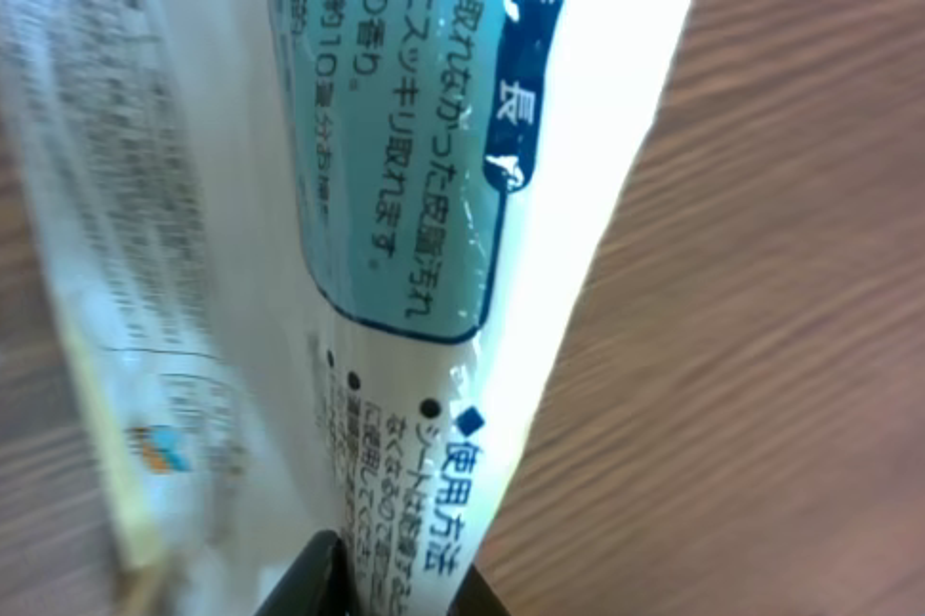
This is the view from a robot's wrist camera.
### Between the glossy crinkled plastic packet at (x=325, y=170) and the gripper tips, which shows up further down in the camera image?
the gripper tips

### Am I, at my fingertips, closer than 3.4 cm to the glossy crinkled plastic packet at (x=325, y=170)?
no

